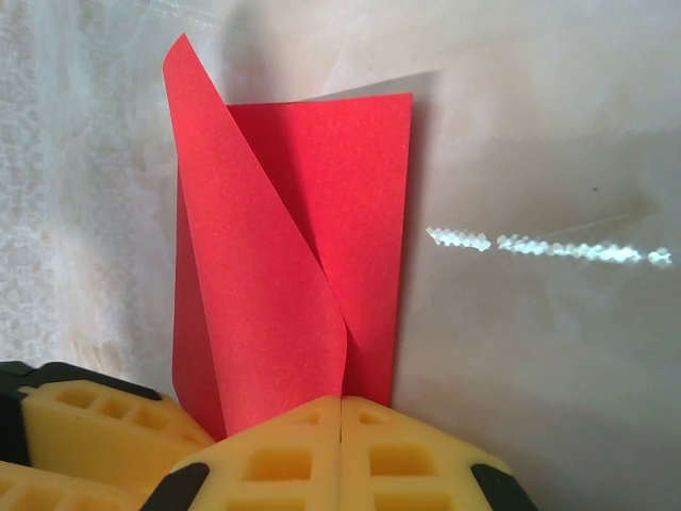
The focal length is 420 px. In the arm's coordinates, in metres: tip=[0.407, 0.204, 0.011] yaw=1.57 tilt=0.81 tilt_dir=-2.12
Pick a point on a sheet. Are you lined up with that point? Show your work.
Sheet: pixel (367, 181)
Where the gripper would land if it went straight down: (351, 414)
Gap right in the picture ≈ 0.009 m
Gap up in the picture ≈ 0.051 m
Picture right, in the arm's axes = (cos(yaw), sin(yaw)) = (cos(1.57), sin(1.57)) = (0.001, 1.000)
Picture up, in the arm's axes = (-sin(yaw), cos(yaw)) = (-1.000, 0.001)
Move = gap right × picture right + gap up × picture up = 0.009 × (0.001, 1.000) + 0.051 × (-1.000, 0.001) = (-0.051, 0.009) m
Target = tip + move = (0.407, 0.204) + (-0.051, 0.009) = (0.356, 0.213) m
Distance to move = √((-0.051)² + 0.009²) = 0.052 m
Lined up (within 0.02 m)? 0.052 ≥ 0.02, so no
